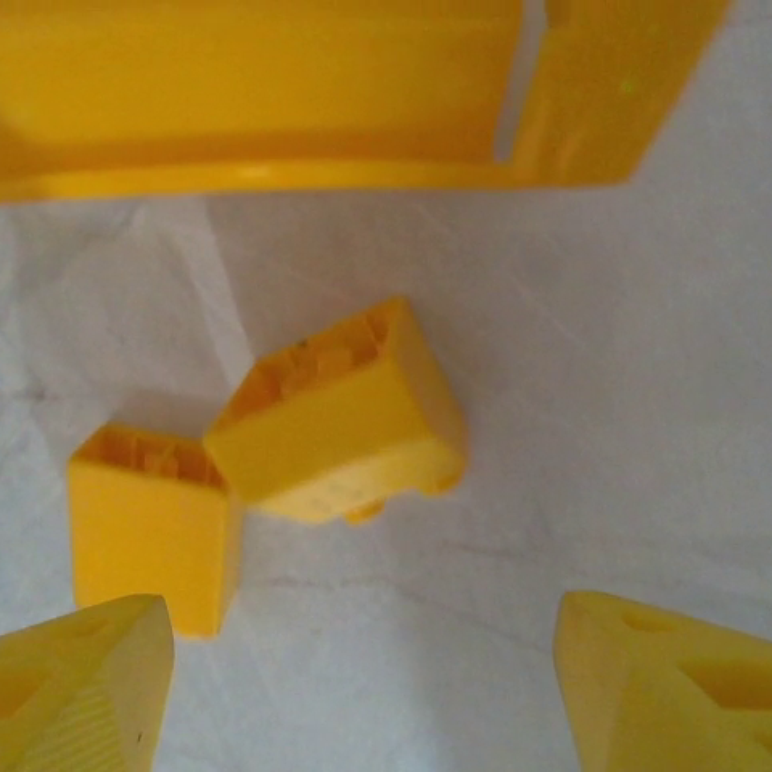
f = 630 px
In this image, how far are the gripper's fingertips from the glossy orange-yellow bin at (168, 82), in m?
The fingertips are 0.075m from the glossy orange-yellow bin at (168, 82).
